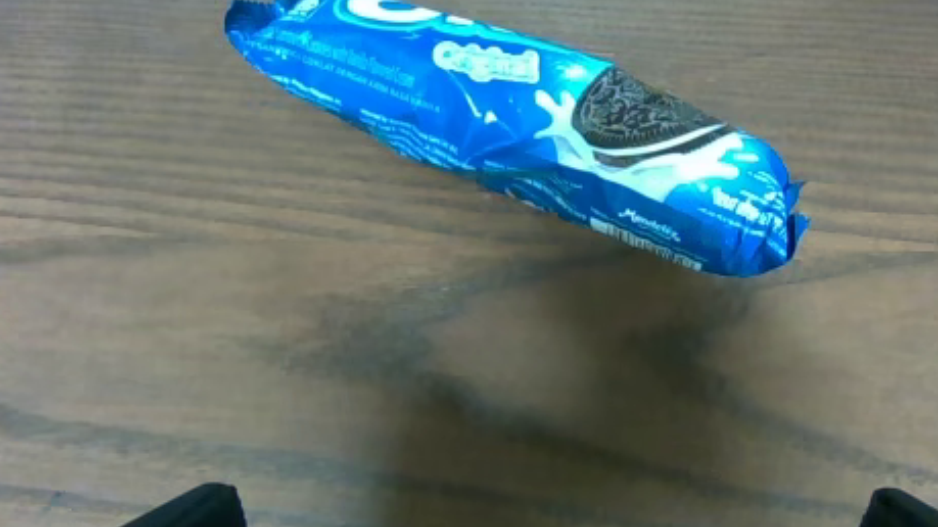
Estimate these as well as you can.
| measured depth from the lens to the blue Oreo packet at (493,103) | 19.4 centimeters |
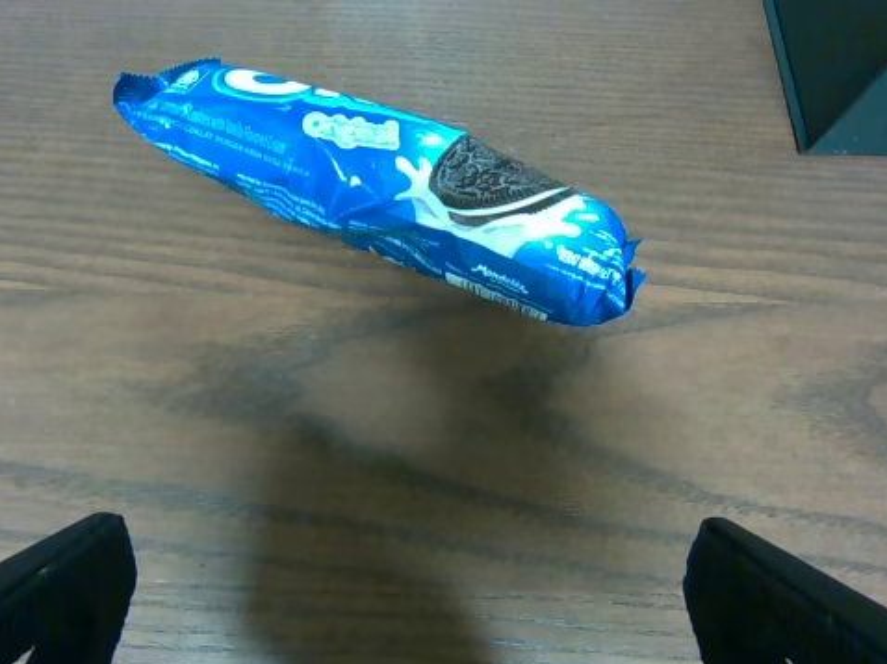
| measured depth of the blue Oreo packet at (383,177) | 19.3 centimeters |
